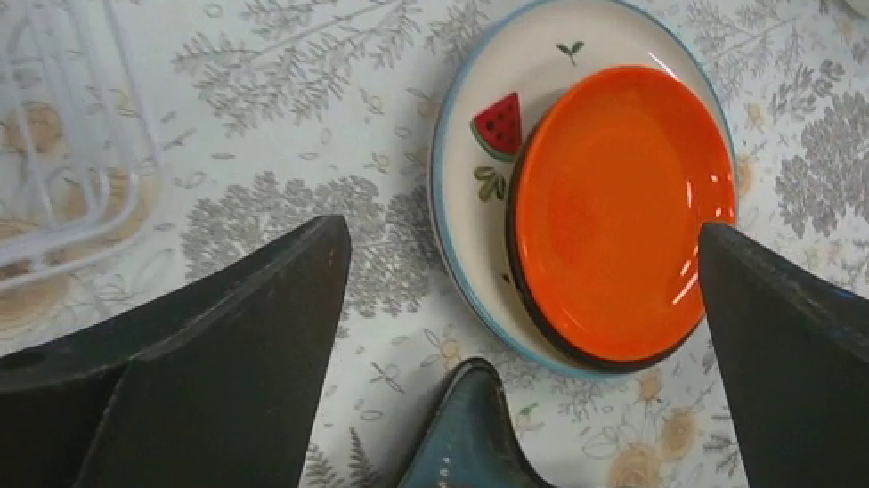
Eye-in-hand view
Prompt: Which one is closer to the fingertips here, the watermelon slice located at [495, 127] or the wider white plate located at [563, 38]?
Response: The watermelon slice.

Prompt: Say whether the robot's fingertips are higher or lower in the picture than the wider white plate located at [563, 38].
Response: Lower.

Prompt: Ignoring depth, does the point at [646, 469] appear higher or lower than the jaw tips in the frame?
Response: Lower.

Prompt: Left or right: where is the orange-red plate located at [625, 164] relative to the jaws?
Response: Right.

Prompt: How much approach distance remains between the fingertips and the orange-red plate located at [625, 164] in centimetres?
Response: About 15.2 cm.

